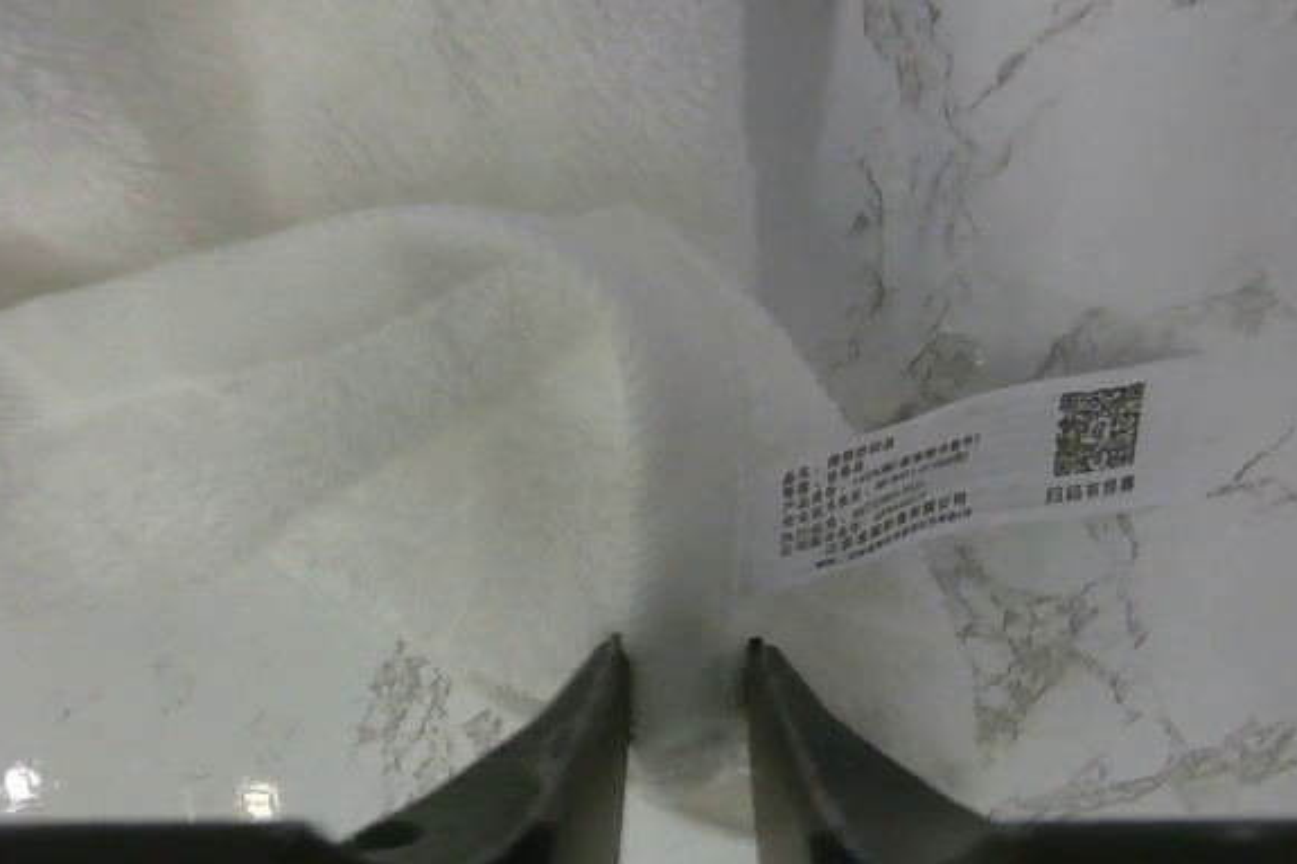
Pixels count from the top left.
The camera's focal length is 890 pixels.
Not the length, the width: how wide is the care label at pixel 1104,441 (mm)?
Close to 23 millimeters.
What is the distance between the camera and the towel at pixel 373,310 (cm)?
Depth: 15.8 centimeters.
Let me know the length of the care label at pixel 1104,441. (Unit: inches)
Approximately 3.1 inches.
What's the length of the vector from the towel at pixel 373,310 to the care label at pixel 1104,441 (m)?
That's roughly 0.131 meters.
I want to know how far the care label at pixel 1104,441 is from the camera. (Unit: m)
Close to 0.151 meters.
